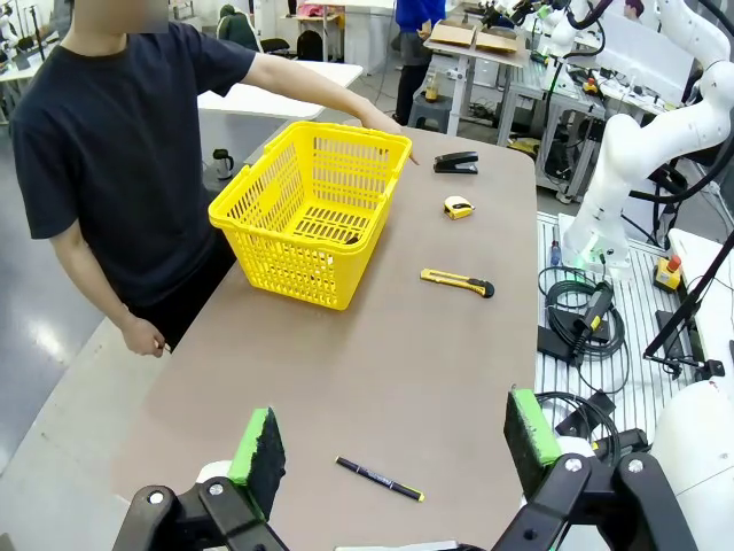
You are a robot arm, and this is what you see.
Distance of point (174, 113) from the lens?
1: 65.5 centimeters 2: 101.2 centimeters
1
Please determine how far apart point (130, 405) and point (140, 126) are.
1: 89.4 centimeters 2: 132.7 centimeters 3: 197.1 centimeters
2
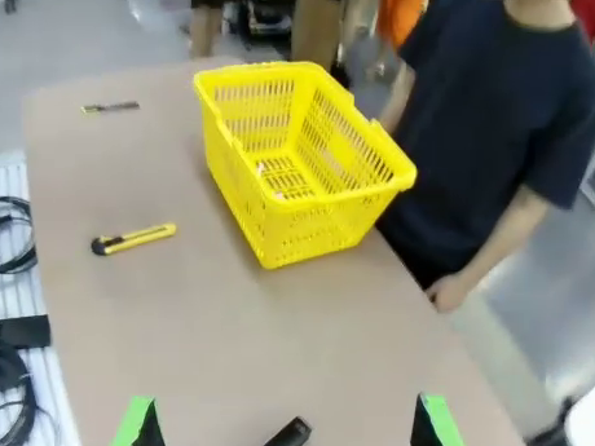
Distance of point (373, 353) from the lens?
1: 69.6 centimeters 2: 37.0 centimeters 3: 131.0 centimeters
1
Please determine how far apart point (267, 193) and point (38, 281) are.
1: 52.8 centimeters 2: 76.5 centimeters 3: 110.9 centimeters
1
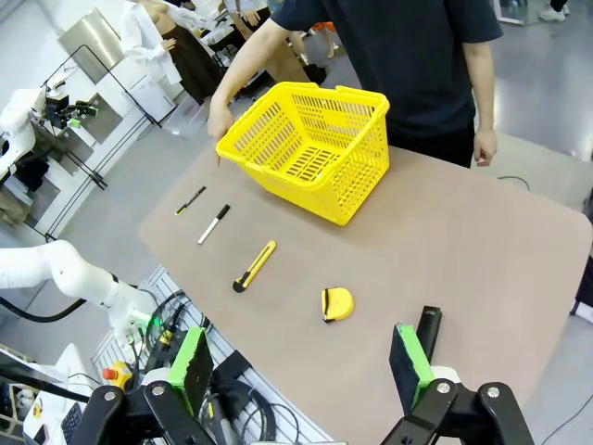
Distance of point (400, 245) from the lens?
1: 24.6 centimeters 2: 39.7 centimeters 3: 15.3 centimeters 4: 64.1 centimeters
4
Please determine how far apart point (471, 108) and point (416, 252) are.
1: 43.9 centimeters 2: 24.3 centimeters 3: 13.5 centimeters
1
